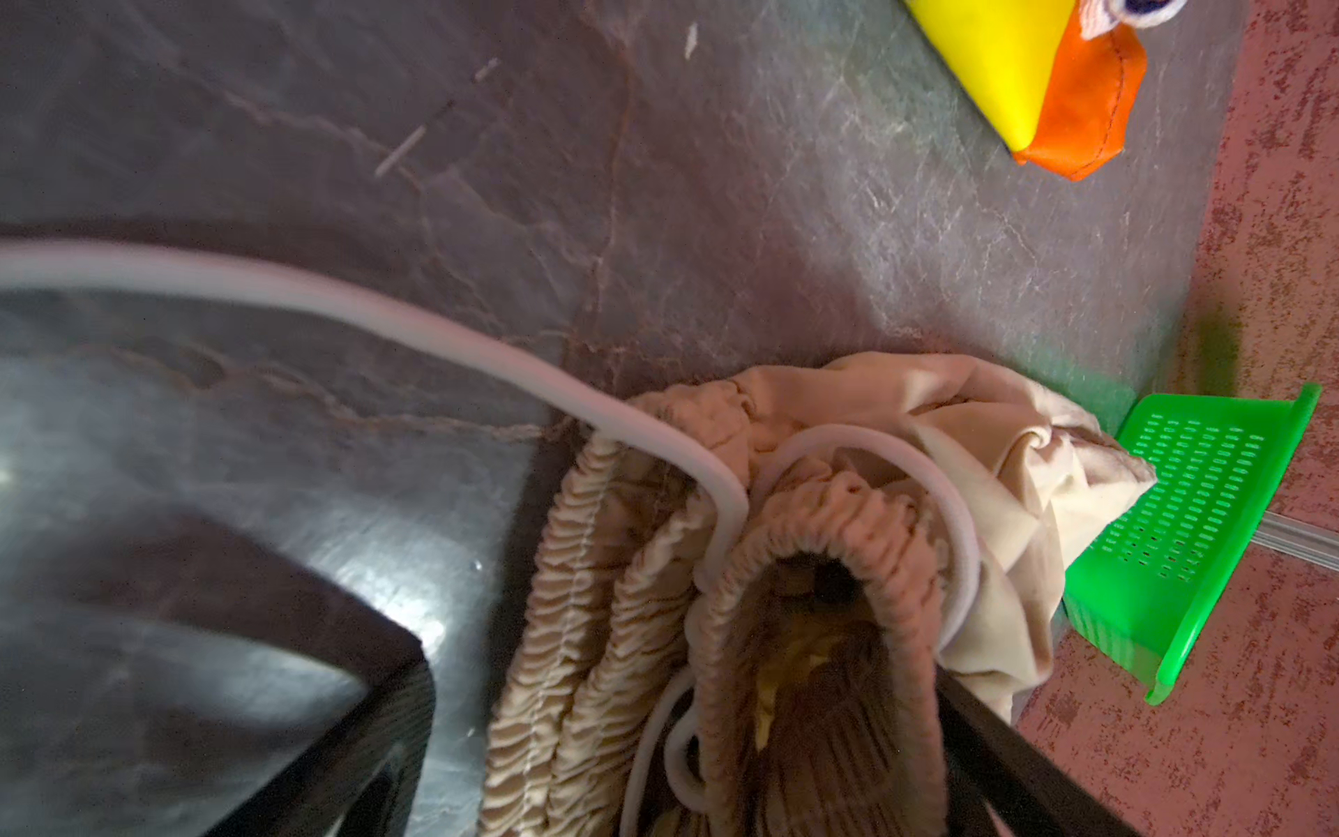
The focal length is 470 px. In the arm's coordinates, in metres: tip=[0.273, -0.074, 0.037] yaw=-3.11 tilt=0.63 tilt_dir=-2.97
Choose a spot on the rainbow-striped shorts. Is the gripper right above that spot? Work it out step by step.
Rainbow-striped shorts: at (1050, 88)
Where the gripper would land: (643, 665)
Error right in the image ≈ 0.156 m
Error up in the image ≈ 0.116 m
Image right, in the arm's axes = (cos(yaw), sin(yaw)) = (cos(-3.11), sin(-3.11)) = (-1.000, -0.032)
Image up, in the arm's axes = (-sin(yaw), cos(yaw)) = (0.032, -1.000)
Move = error right * image right + error up * image up = 0.156 * (-1.000, -0.032) + 0.116 * (0.032, -1.000) = (-0.152, -0.121) m
New position = tip + move = (0.273, -0.074) + (-0.152, -0.121) = (0.121, -0.195) m
Length of the move = sqrt((-0.152)^2 + (-0.121)^2) = 0.194 m
Lined up (within 0.02 m)? 0.194 >= 0.02, so no
